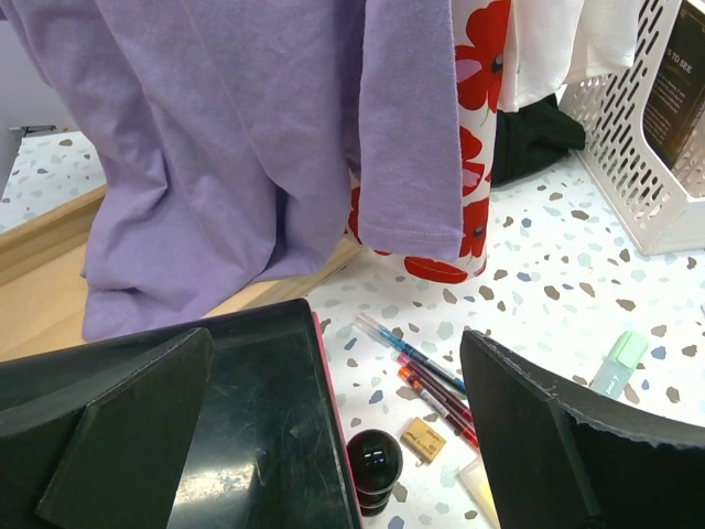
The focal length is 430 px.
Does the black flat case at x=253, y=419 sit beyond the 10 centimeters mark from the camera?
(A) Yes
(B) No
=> A
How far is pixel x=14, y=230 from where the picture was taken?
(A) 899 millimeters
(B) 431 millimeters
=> B
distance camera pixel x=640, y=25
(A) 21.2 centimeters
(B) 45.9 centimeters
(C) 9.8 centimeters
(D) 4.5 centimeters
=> B
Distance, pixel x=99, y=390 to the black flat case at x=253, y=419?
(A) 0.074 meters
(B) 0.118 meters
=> B
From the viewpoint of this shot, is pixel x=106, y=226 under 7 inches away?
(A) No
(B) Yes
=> A
